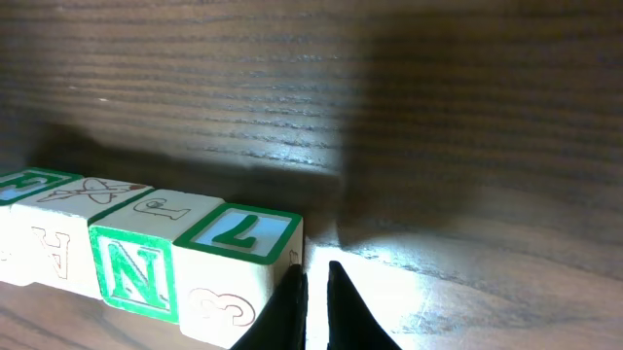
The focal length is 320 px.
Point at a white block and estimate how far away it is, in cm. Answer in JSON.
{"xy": [237, 251], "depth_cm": 8.4}
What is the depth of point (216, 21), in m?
0.094
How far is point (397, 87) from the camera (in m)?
0.087
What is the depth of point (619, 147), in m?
0.078
